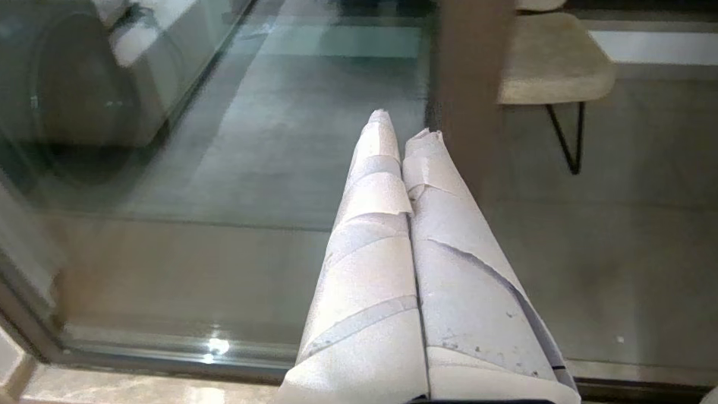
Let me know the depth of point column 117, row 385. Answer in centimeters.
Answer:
It's about 115.4 centimeters away.
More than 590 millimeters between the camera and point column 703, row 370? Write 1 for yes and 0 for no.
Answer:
1
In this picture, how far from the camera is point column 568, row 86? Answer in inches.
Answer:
It's 57.7 inches away.
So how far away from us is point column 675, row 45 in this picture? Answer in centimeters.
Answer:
Approximately 201.7 centimeters.
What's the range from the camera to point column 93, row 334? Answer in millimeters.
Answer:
It's roughly 1167 millimeters from the lens.
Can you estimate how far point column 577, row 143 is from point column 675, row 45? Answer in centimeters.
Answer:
It comes to 76.2 centimeters.
